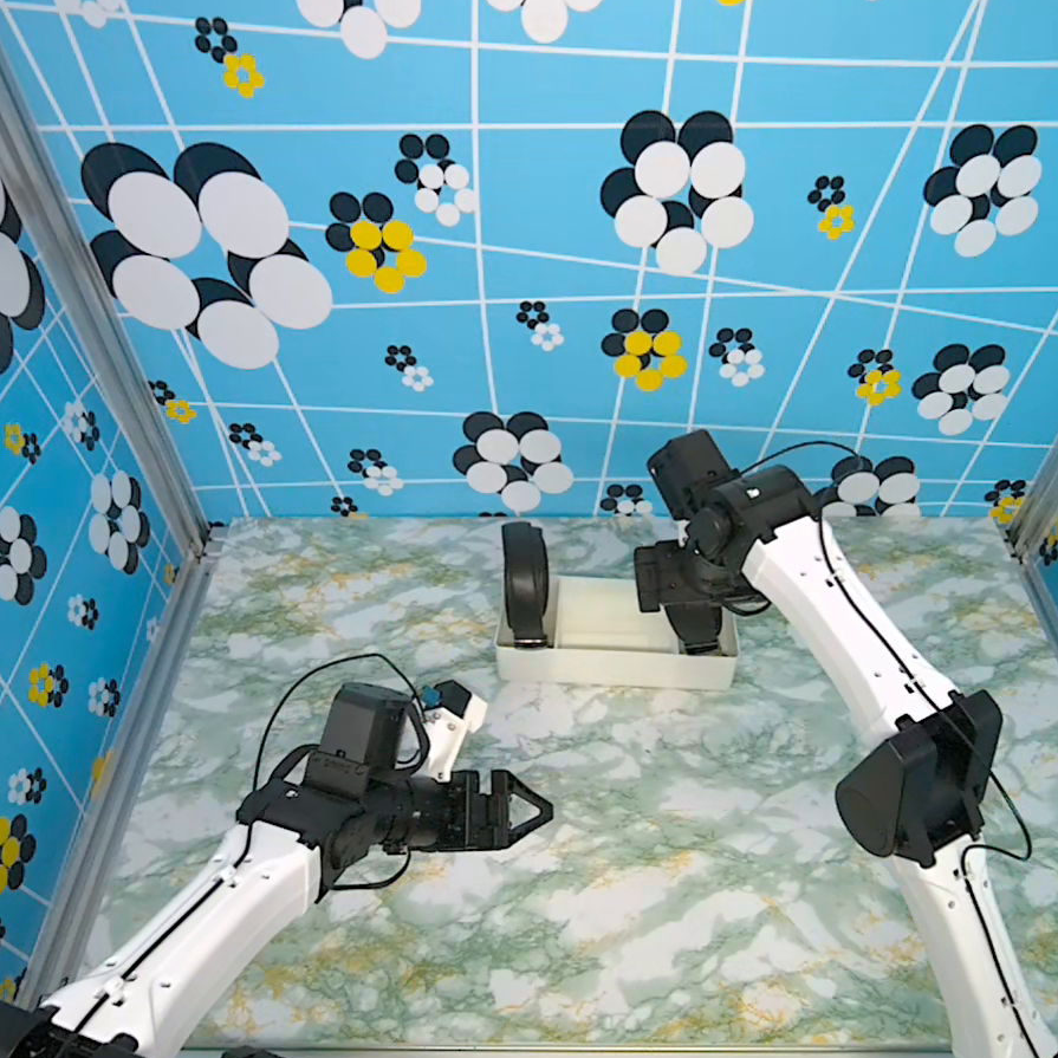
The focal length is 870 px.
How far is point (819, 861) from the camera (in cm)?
92.8
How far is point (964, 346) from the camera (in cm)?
104.3
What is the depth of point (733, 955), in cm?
86.3
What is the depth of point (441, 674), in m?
1.086
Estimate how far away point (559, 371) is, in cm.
107.7
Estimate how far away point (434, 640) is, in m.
1.115
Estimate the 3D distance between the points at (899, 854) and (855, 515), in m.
0.710
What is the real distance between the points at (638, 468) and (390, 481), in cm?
34.4
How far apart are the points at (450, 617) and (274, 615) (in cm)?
23.3
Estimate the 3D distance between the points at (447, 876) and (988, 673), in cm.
69.8
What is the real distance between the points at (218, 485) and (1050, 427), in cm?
111.4
